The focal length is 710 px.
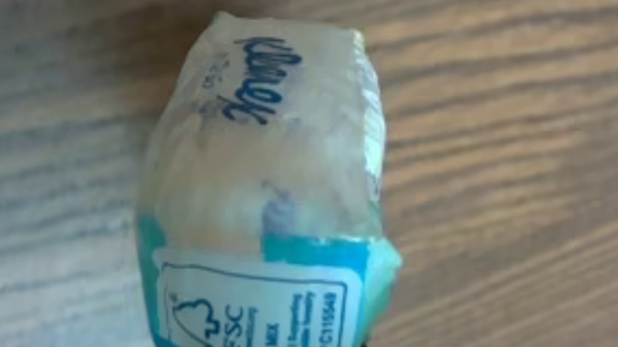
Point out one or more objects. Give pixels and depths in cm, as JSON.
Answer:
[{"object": "small white-and-teal tissue pack", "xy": [260, 184], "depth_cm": 6.7}]

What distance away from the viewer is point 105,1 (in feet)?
0.436

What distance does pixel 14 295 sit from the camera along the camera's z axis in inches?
6.16

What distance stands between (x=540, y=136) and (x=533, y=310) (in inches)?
2.39

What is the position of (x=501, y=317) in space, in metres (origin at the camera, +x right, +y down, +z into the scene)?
(0.057, 0.042, 0.216)

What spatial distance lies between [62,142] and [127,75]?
1.9 cm

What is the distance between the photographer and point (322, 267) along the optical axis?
66 mm

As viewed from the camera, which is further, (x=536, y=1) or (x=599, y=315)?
(x=599, y=315)

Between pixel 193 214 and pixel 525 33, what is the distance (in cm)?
12.8

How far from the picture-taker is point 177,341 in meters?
0.070

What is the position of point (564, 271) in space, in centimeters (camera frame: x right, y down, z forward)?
(7.6, 2.9, 21.7)

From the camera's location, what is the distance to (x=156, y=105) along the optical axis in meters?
0.147

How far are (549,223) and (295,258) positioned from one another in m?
0.156

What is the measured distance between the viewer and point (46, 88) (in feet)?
0.449

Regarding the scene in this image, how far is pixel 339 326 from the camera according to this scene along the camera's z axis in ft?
0.227

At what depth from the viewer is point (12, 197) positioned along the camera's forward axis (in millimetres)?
145

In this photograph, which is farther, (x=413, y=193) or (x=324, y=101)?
(x=413, y=193)

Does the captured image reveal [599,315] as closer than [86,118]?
No
